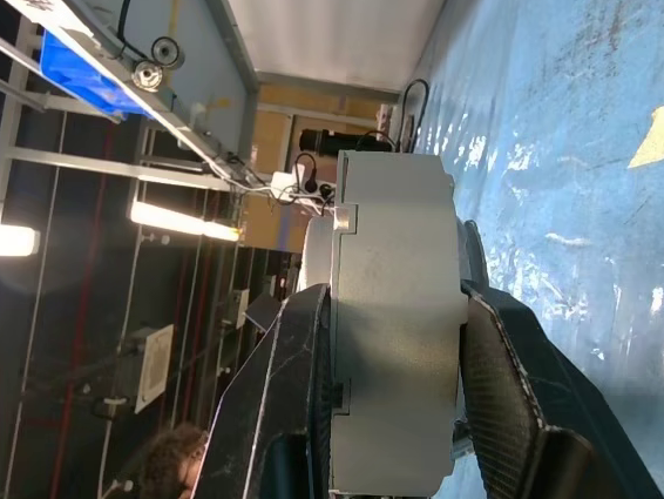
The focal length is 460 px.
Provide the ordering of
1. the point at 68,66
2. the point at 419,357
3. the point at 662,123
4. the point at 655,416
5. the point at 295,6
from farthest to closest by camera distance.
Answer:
the point at 295,6 → the point at 68,66 → the point at 662,123 → the point at 655,416 → the point at 419,357

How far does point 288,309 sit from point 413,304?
0.024m

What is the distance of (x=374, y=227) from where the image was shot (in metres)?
0.095

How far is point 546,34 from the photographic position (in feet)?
1.069

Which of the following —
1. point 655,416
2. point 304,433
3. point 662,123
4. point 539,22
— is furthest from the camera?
point 539,22

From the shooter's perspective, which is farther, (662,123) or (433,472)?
(662,123)

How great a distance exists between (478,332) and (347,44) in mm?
1116

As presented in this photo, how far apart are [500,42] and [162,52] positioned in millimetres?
379

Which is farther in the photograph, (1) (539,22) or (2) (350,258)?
(1) (539,22)

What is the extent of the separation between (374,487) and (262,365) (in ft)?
0.157

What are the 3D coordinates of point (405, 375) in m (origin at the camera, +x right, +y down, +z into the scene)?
(0.014, 0.024, 0.088)

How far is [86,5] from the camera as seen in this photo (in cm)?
45.0

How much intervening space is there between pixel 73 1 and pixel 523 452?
521 millimetres

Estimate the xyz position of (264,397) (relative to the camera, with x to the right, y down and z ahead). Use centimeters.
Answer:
(-0.9, 2.1, 6.6)

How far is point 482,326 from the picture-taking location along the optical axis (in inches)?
3.11

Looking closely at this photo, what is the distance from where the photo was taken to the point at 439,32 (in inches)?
33.72

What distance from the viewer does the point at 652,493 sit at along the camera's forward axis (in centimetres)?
5.4

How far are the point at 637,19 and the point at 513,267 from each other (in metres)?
0.159

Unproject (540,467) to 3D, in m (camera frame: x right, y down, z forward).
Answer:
(0.028, 0.030, 0.062)

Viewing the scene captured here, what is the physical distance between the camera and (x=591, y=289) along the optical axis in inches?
8.63

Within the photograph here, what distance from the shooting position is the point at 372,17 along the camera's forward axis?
97.7cm

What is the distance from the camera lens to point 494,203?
0.382m

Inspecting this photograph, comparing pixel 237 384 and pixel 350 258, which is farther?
pixel 350 258
